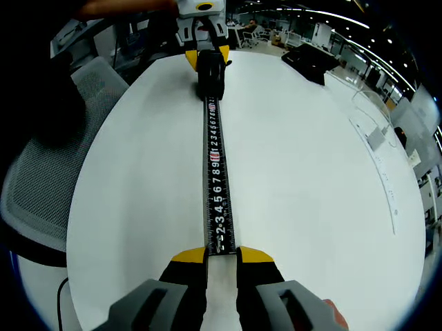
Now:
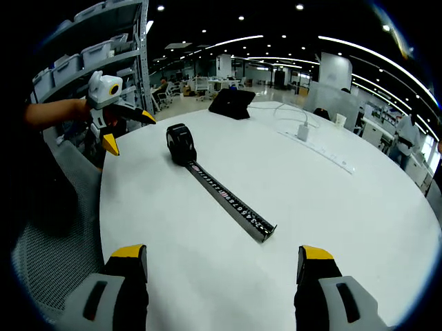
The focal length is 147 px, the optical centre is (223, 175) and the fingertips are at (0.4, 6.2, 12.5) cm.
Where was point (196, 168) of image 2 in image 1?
[212, 107]
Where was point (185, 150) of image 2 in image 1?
[211, 81]
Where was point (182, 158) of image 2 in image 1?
[204, 91]
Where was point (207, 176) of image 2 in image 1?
[217, 122]
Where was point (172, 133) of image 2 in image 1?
[202, 55]
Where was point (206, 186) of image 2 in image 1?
[205, 133]
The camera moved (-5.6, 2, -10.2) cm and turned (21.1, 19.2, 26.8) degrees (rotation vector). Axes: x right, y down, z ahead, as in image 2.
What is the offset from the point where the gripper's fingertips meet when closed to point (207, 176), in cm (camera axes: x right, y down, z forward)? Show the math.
In image 1: (217, 122)
Lens distortion: small
Corrected for the turn = (217, 122) rotated by (-21.1, -19.2, -26.8) degrees = (156, 195)
Parallax in x = 156 - 207 = -51 px
Pixels from centre = 156 - 223 = -67 px
Depth = (focal length * move right - pixels from centre * move ahead) / parallax = (147 * (-5.6) - (-67) * (-10.2)) / (-51) = (-823.2 - 683.4) / (-51) = -1506.6 / (-51) = 29.5 cm
Right of the camera = (x - centre x) * depth / focal length = (207 - 223) * 29.5 / 147 = -3.2 cm
Down from the camera = (y - centre y) * depth / focal length = (176 - 175) * 29.5 / 147 = 0.2 cm
Offset = (right, down, depth) - fingertips = (-3.2, 0.2, 29.5) - (0.4, 6.2, 12.5) = (-3.6, -6.0, 17.0) cm
Between the fingers? no
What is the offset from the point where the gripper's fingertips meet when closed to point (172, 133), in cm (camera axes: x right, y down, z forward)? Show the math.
In image 1: (202, 55)
Lens distortion: too large to triangulate
Depth ~ 30.1 cm
Right of the camera ~ -11.2 cm
Down from the camera ~ -9.3 cm
Offset = (right, down, depth) - fingertips = (-11.2, -9.3, 30.1) - (0.4, 6.2, 12.5) = (-11.6, -15.5, 17.6) cm
Between the fingers? no
